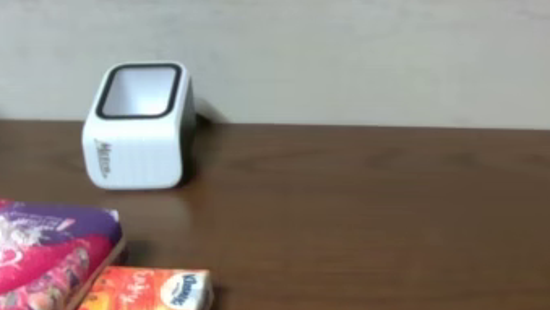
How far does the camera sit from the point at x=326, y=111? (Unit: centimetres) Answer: 60.2 cm
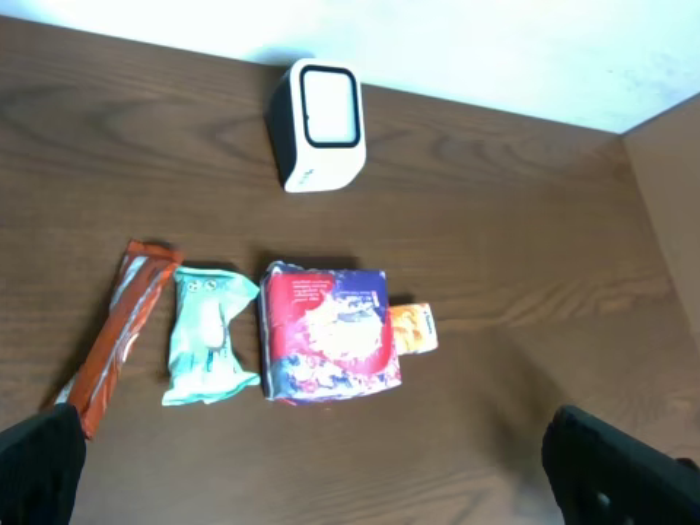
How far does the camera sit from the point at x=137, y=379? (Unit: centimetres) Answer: 39.0 cm
